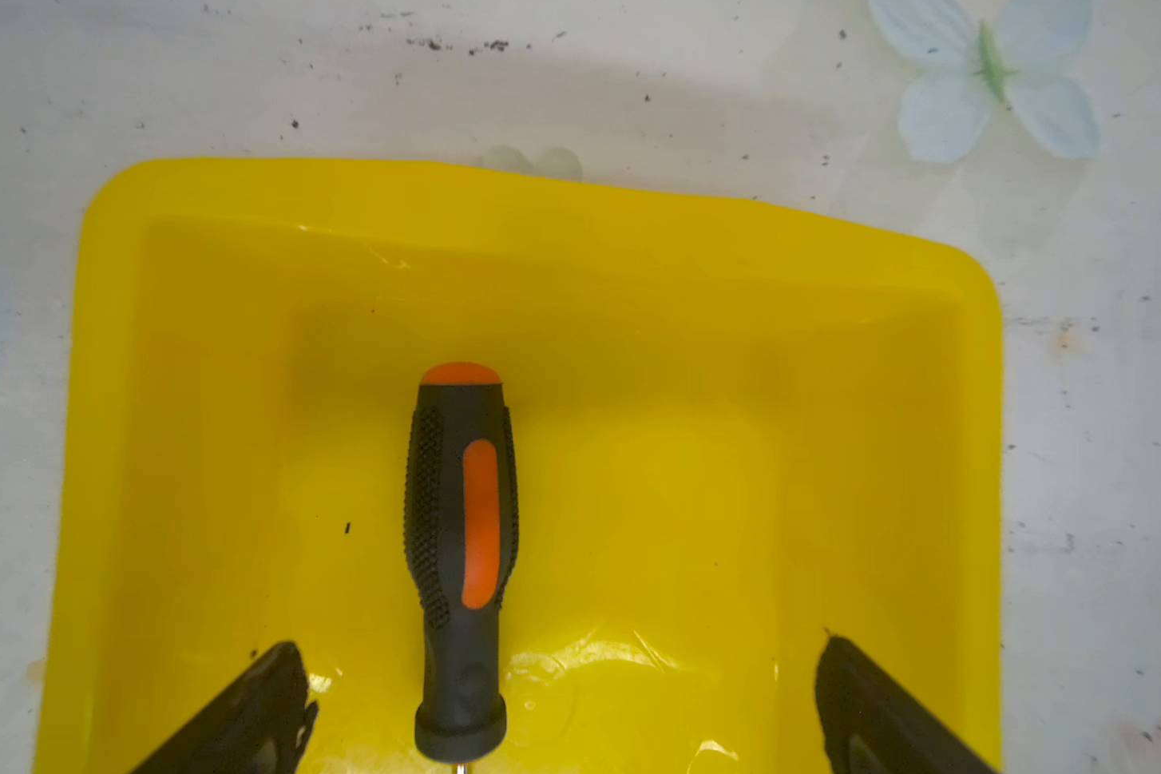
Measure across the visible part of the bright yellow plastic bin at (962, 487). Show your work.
Actual size ≈ 17.8 cm
Edge pixels: (61, 503), (1001, 535)
Size in pixels = √((1001 - 61)² + (535 - 503)²) = 941 px
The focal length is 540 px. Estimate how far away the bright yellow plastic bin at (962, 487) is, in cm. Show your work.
Depth = focal length × actual size / size in pixels = 540 × 17.8 / 941 = 10.2 cm
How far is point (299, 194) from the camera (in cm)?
9.8
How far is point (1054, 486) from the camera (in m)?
0.200
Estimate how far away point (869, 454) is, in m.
0.137
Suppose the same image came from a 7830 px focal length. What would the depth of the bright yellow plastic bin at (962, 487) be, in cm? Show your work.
Depth = focal length × actual size / size in pixels = 7830 × 17.8 / 941 = 148.1 cm
